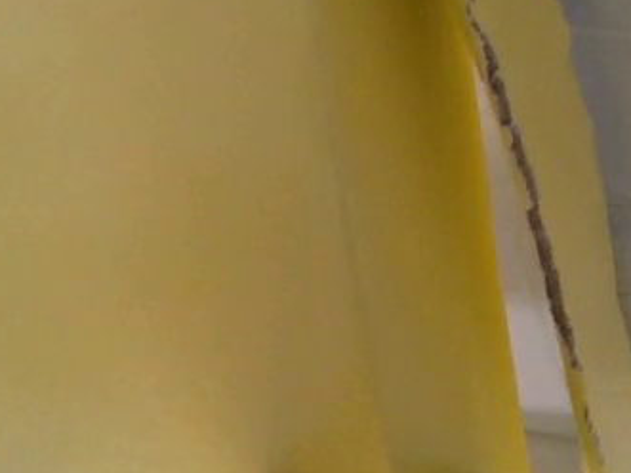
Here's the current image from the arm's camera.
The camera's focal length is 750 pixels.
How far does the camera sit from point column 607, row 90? 4.0 in
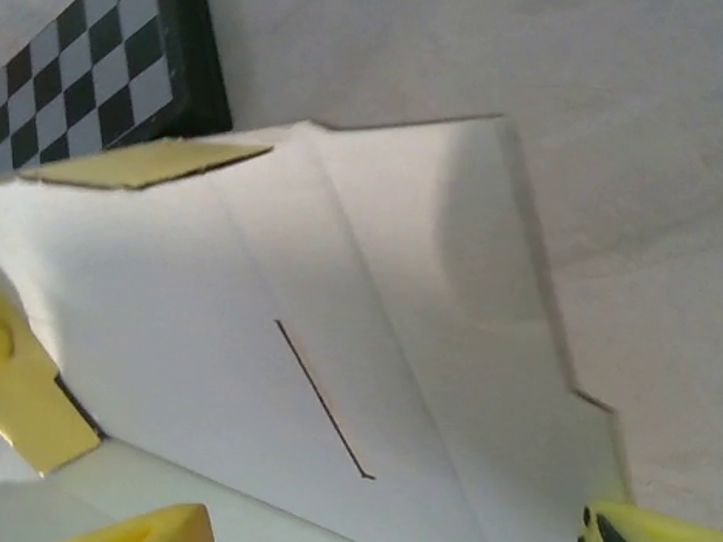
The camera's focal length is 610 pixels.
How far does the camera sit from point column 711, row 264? 11.1 in
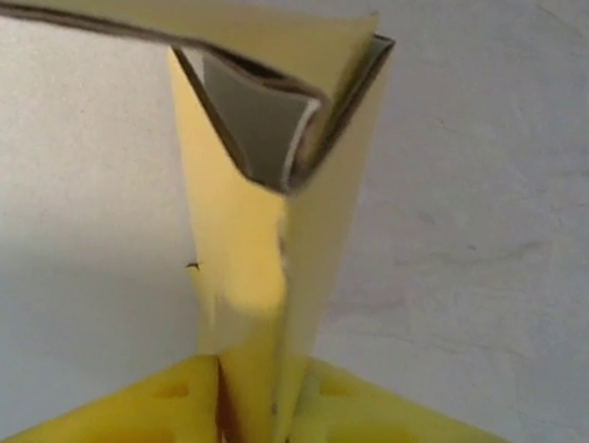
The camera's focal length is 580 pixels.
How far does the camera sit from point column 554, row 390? 14.9 in
